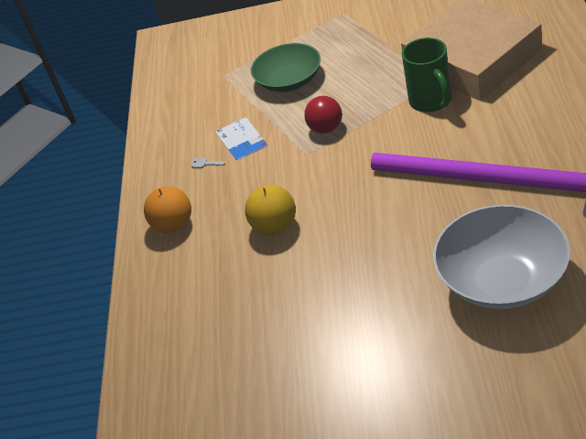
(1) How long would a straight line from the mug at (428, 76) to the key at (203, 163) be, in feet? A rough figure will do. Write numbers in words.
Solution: One foot.
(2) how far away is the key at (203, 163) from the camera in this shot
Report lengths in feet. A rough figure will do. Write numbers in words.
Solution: Five feet.
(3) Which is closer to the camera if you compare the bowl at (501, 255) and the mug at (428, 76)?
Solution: The bowl.
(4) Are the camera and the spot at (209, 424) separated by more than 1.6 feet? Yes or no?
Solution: Yes.
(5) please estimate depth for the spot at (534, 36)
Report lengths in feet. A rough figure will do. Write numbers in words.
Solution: Five feet.
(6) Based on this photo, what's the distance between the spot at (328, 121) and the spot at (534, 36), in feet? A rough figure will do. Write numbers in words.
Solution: One foot.
